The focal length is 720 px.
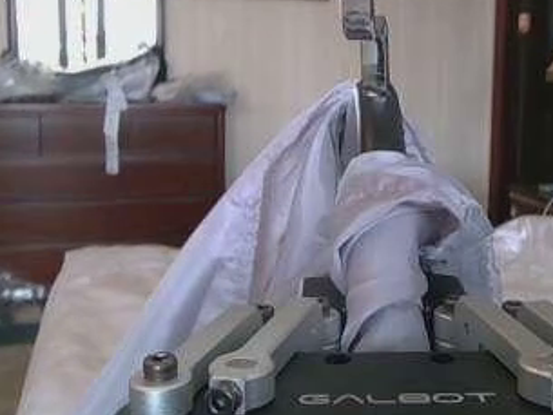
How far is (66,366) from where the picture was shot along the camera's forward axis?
1.125 metres

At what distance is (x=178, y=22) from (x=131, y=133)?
29.32 inches

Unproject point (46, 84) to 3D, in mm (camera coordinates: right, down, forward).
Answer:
(-972, -528, 3076)

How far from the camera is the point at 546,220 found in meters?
1.825

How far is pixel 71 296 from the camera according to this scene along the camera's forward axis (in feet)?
4.704

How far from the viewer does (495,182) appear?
157.18 inches

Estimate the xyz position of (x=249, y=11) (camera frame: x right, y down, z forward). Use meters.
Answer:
(-0.138, -1.003, 3.596)

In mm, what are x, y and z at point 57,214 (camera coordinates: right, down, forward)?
(-919, 22, 3119)

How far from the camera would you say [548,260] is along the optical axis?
1716mm

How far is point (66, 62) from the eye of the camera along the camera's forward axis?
3.412 m

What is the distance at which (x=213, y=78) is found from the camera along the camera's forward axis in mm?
3237

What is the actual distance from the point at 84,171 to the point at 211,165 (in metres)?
0.536

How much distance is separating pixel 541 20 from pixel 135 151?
2.293 m

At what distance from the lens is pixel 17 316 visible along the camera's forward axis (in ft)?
9.808

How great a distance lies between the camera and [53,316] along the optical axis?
1355 mm

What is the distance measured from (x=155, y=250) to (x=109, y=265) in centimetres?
13.8

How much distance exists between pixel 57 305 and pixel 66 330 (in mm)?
142

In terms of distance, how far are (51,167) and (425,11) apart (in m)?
2.099
